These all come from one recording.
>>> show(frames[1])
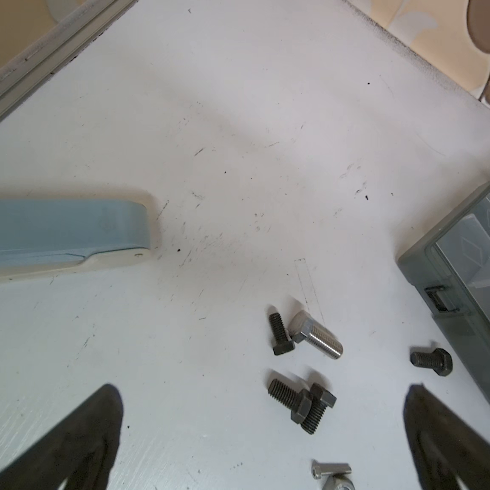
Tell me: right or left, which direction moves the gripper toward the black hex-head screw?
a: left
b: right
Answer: b
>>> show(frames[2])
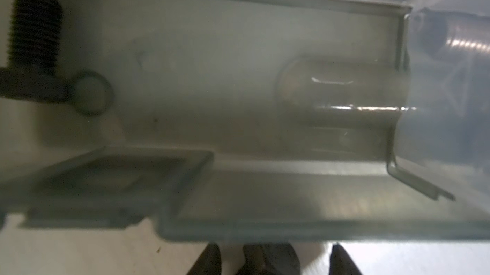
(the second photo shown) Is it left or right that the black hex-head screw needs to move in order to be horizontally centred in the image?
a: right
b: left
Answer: a
